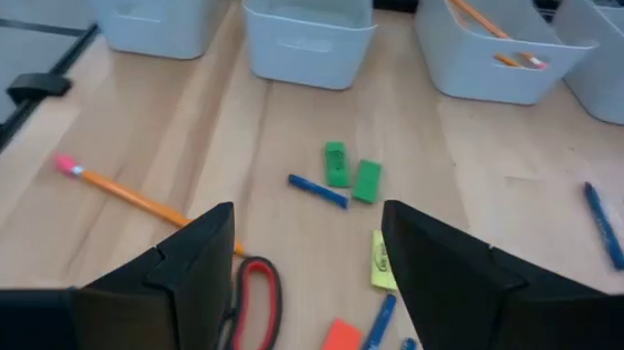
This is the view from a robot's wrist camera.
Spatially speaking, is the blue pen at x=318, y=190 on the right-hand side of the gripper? yes
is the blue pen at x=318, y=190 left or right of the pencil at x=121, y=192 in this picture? right
